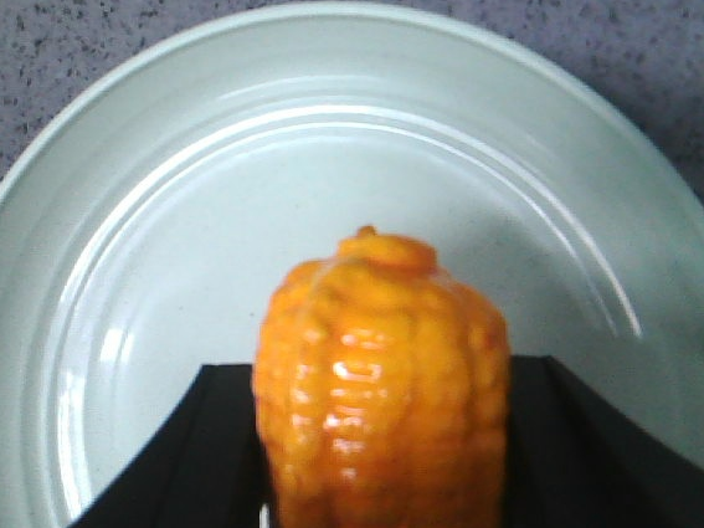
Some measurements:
Depth-wise, of the spot at (469,36) and the spot at (204,204), the nearer is the spot at (469,36).
Between the spot at (81,347) and the spot at (332,307), the nearer to the camera turns out to be the spot at (332,307).
The z-distance from the camera to the spot at (137,175) is 18.3 cm.
Looking through the camera, the spot at (502,343) is about 9.5 cm away.
The distance between the camera and the spot at (124,45) comes out to 18.7 cm.
The distance from the spot at (502,343) to the spot at (137,175) is 13.0 cm.
